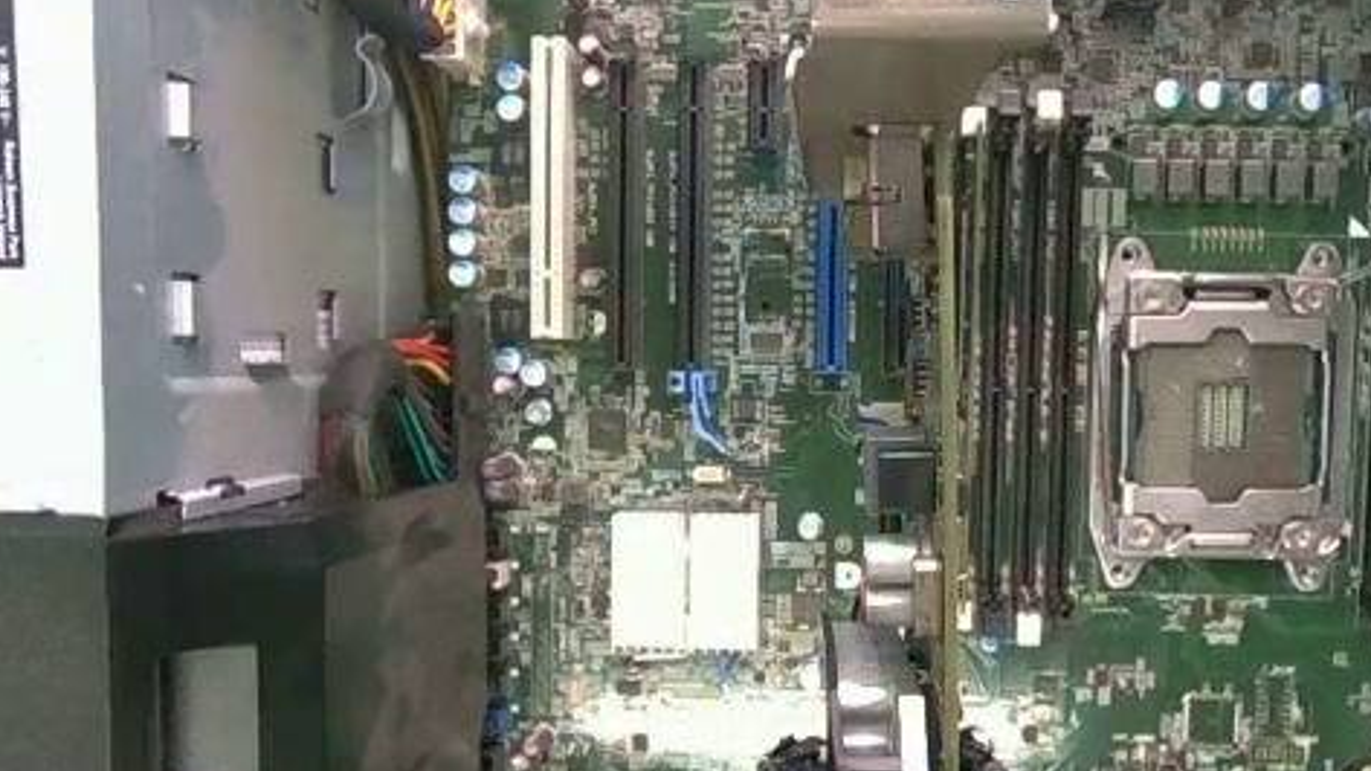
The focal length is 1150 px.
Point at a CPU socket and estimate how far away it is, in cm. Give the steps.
Pixel: (1221, 381)
Edge pixels: (1218, 558), (1226, 277)
Span in pixels = √((1226 − 1218)² + (558 − 277)²) = 281 px
Physical span ≈ 8.3 cm
Distance from the camera = focal length × physical span / span in pixels = 1150 × 8.3 / 281 = 34.0 cm
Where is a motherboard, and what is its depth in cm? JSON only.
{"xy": [1247, 198], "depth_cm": 33.1}
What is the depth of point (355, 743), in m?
0.248
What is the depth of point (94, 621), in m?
0.201
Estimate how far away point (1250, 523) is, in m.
0.335
